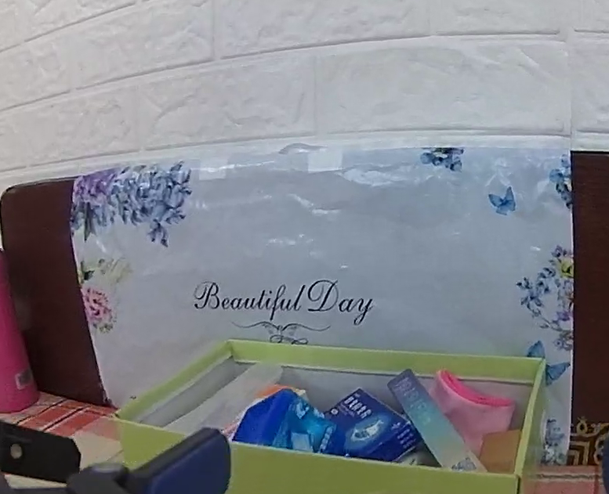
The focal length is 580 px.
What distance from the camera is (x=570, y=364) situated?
0.395 meters

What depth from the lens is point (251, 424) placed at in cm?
37.3

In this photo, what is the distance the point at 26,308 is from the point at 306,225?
1.364ft

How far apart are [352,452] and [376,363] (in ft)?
0.324

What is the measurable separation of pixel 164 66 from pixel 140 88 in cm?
3.7

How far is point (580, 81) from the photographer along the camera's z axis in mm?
381

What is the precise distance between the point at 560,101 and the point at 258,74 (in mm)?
253

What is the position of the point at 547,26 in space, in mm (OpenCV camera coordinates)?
(172, -168, 383)

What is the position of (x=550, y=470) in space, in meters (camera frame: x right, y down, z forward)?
(0.187, 0.174, 0.400)

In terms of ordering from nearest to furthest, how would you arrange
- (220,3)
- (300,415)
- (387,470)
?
(387,470) → (300,415) → (220,3)

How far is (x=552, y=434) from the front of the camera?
16.12 inches

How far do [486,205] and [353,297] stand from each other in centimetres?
12.9

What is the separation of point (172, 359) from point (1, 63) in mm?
443

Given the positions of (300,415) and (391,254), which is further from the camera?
(391,254)

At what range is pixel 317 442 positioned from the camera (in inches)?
14.13

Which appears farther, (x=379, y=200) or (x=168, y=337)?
(x=168, y=337)

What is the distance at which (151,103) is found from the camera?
55.0 cm

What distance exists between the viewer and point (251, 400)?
1.447ft

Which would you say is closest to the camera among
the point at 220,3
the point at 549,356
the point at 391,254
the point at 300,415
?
the point at 300,415

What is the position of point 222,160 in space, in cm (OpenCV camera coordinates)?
(-7.2, -7.6, 50.3)

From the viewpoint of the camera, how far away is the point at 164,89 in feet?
1.775

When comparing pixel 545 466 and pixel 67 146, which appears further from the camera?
pixel 67 146

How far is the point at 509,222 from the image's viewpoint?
0.400 m
